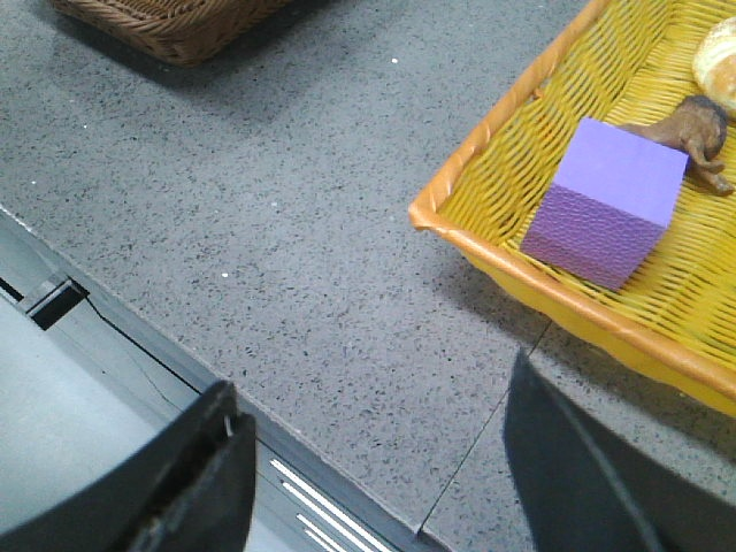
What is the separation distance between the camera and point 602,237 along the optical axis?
30.0 cm

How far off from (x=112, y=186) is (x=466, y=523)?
1.017ft

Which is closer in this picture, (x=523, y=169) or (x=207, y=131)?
(x=523, y=169)

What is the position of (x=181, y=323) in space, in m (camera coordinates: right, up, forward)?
(-0.107, -0.036, 0.332)

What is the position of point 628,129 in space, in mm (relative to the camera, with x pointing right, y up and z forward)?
(173, 87, 373)

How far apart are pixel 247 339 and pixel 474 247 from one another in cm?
14.2

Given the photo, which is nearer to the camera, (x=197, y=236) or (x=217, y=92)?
(x=197, y=236)

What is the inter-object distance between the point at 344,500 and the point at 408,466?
59 mm

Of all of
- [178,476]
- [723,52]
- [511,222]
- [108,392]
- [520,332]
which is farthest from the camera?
[108,392]

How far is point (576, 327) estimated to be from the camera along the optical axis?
280 mm

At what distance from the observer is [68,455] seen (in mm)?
1115

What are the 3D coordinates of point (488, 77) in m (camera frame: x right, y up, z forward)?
(0.101, 0.150, 0.462)

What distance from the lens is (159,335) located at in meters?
0.33

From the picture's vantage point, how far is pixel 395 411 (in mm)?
301

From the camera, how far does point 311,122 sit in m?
0.43

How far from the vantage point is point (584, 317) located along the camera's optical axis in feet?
0.83

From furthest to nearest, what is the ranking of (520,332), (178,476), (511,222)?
(511,222)
(520,332)
(178,476)

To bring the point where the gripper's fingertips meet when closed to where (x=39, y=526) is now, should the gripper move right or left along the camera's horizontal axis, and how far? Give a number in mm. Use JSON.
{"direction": "left", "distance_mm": 41}

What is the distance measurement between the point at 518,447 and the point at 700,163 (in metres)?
0.33

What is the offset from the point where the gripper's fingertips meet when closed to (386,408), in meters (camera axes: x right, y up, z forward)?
(0.009, -0.046, 0.185)

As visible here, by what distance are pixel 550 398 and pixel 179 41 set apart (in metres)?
0.41

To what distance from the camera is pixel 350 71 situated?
46.7 centimetres

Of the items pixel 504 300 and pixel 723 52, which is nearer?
pixel 504 300

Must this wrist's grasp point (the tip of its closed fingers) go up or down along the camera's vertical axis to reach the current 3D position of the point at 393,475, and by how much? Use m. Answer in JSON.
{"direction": "down", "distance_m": 0.074}

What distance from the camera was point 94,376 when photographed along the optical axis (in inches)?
47.67

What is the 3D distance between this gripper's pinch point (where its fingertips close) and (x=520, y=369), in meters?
0.03

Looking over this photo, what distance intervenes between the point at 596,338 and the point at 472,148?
0.389ft
